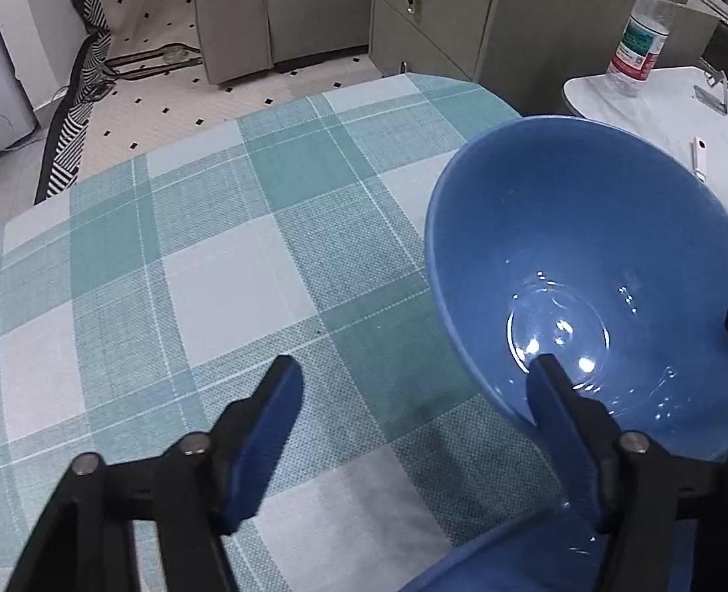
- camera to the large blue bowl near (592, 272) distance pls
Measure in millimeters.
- 194 mm
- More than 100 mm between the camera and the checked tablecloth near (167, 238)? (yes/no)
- yes
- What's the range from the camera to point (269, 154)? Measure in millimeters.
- 271 mm
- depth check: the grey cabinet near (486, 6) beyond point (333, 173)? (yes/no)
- yes
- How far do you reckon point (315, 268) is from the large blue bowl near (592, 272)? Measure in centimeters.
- 15 cm
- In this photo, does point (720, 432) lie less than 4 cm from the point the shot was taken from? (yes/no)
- no
